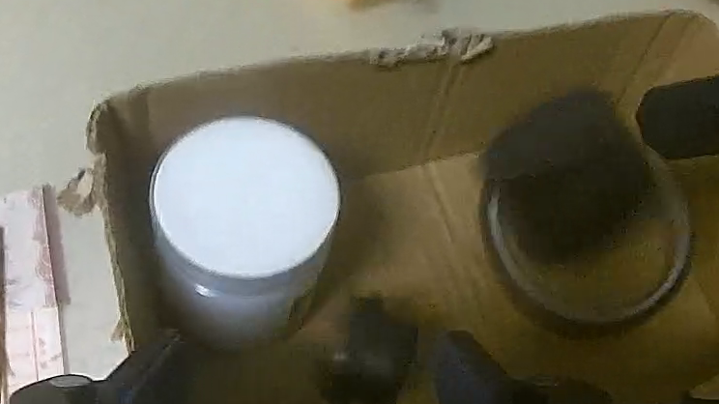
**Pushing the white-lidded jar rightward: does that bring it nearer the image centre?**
yes

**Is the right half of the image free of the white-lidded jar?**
yes

